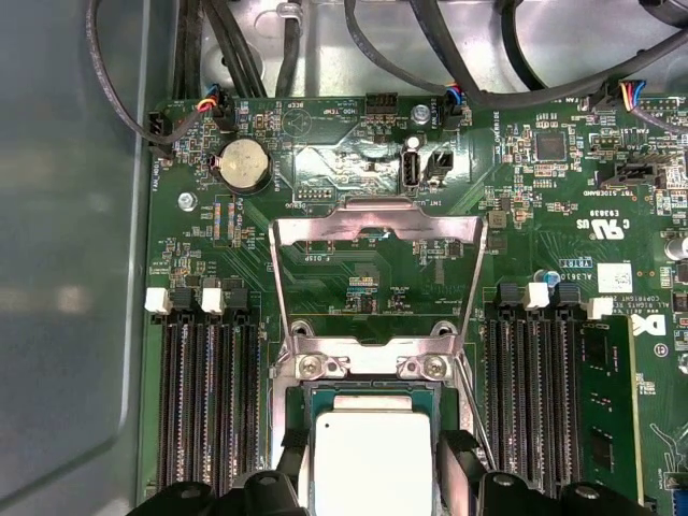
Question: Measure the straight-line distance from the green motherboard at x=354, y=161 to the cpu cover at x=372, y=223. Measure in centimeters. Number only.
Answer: 3.5

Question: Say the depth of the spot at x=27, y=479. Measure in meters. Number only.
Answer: 0.113

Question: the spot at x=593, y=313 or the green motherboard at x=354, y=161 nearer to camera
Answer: spot at x=593, y=313

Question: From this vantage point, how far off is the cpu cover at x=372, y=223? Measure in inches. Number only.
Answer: 6.0

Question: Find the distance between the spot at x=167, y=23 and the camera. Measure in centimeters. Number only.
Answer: 18.9

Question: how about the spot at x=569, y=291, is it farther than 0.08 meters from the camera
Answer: yep

